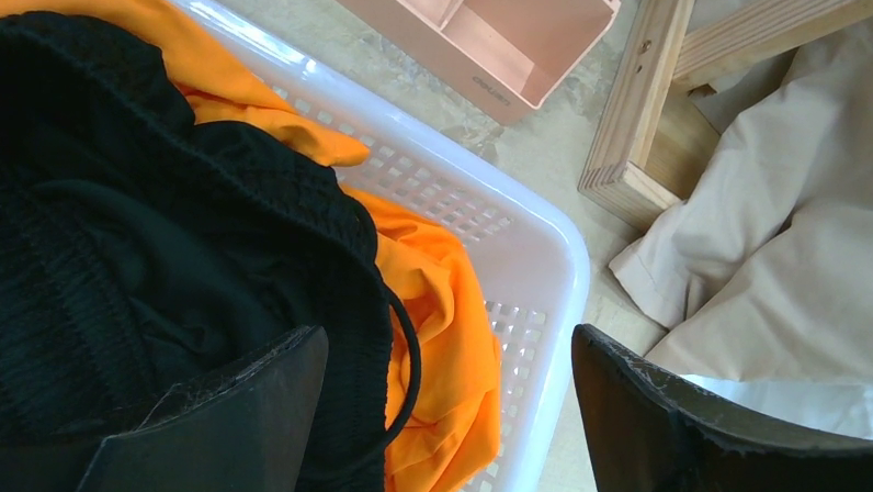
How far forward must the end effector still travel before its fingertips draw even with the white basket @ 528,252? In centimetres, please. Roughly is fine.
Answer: 10 centimetres
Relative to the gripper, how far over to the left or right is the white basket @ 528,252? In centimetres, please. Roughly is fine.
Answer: right by 4 centimetres
